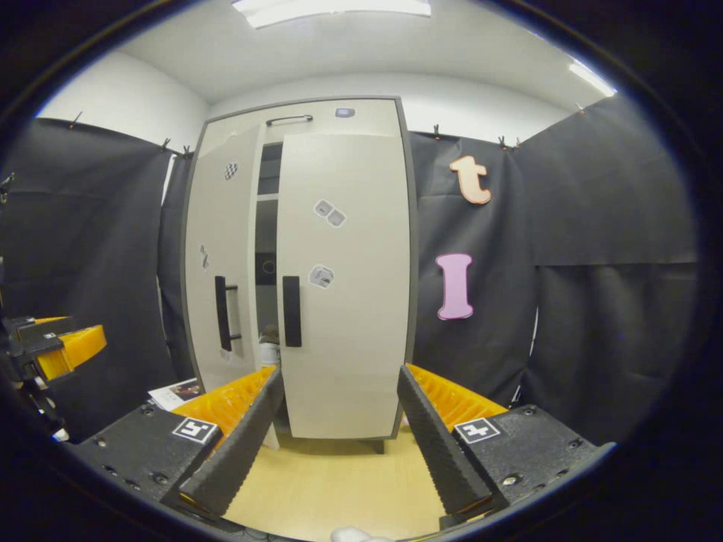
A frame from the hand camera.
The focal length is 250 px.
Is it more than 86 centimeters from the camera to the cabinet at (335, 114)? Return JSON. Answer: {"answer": false}
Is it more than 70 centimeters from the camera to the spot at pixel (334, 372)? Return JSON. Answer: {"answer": false}
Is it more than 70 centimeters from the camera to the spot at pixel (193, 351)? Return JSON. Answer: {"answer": false}
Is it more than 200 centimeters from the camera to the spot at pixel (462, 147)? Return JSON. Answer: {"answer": false}
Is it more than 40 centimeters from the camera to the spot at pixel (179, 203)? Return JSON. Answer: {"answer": true}
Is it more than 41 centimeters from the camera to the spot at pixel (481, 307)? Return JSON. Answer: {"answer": true}
